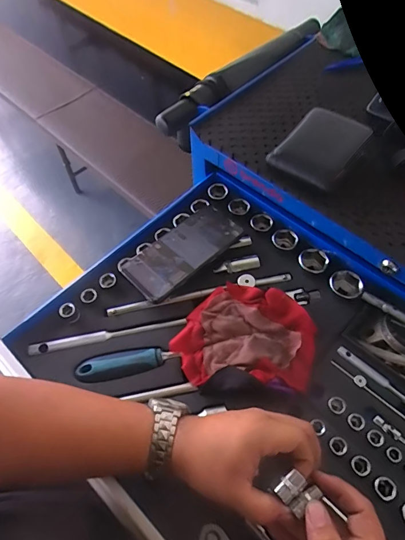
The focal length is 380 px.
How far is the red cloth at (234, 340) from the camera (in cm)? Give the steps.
Edges: (169, 342), (315, 341)
Physical size parallel to the image plane ≈ 17.4 cm
Size in the image = √((315 - 169)² + (342 - 341)²) = 146 px
Depth = focal length × physical size / size in the image = 380 × 17.4 / 146 = 45.3 cm
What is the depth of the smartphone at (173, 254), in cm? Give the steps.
Edges: (135, 288), (227, 216)
Physical size parallel to the image plane ≈ 16.0 cm
Size in the image = √((227 - 135)² + (288 - 216)²) = 117 px
Depth = focal length × physical size / size in the image = 380 × 16.0 / 117 = 52.0 cm
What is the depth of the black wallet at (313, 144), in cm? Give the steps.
Edges: (265, 161), (373, 132)
Physical size parallel to the image plane ≈ 14.3 cm
Size in the image = √((373 - 265)² + (161 - 132)²) = 112 px
Depth = focal length × physical size / size in the image = 380 × 14.3 / 112 = 48.5 cm
